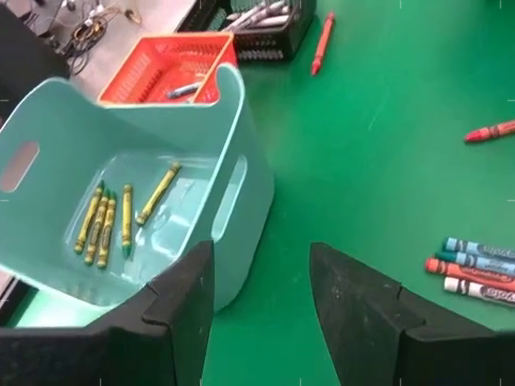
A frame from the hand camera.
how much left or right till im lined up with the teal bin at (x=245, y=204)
Left 1 millimetre
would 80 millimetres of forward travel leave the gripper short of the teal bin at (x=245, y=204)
Yes
